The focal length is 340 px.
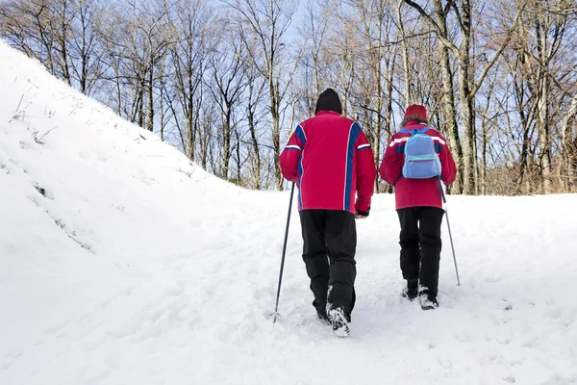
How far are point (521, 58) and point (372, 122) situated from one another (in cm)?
808

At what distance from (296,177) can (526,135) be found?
18.6 meters

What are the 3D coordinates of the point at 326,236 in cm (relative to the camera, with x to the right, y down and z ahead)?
(31, 35, 278)

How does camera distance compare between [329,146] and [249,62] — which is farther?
[249,62]

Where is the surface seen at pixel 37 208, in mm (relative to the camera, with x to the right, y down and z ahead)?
(-2531, 160, 3451)

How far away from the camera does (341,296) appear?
2.64 m

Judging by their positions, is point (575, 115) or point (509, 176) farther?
point (509, 176)

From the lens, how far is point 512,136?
62.1 feet

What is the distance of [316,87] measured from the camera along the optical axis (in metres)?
20.8

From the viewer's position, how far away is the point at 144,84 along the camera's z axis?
694 inches

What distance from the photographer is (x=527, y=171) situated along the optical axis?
51.6ft

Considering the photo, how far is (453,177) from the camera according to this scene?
3330mm

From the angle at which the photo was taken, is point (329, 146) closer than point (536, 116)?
Yes

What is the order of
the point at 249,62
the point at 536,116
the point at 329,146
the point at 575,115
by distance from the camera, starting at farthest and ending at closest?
the point at 249,62, the point at 536,116, the point at 575,115, the point at 329,146

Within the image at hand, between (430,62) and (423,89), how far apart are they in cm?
193

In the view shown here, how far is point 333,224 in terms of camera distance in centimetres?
274

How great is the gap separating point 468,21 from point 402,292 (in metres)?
9.35

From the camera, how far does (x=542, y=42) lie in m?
14.8

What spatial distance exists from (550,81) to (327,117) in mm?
16343

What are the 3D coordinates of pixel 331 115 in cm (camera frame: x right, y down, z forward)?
(37, -67, 296)

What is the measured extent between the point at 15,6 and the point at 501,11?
2158 centimetres

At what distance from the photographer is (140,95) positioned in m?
20.2

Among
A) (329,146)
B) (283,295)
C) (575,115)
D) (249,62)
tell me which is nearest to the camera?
(329,146)
